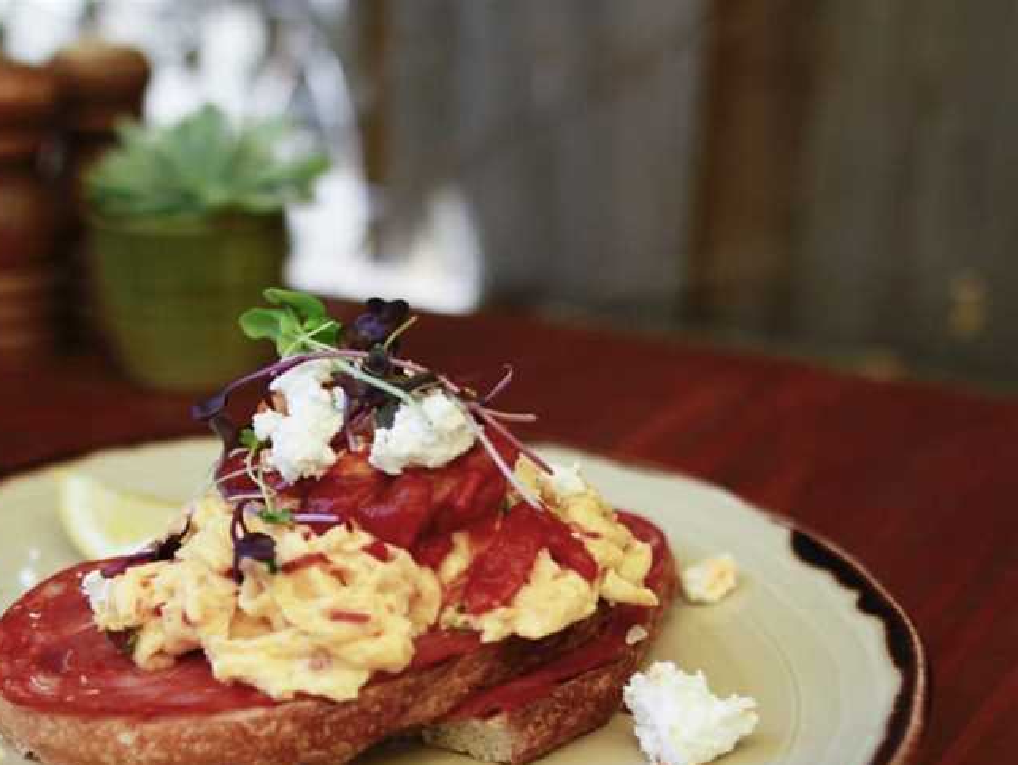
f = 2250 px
How far away does the green ceramic pot at (184, 292) sit from the point where this was shot? A rough figure will do. Tell me briefly.
It's roughly 822 mm from the lens.
Say the depth of the herb garnish sprig at (360, 386). A rough figure will do. Tell me briefly.
The herb garnish sprig at (360, 386) sits about 547 mm away.
How far is it from the green ceramic pot at (184, 292) over to the wooden pepper grinder at (84, 138)? A rough figure will do. Tell me briefly.
Looks like 104 mm.
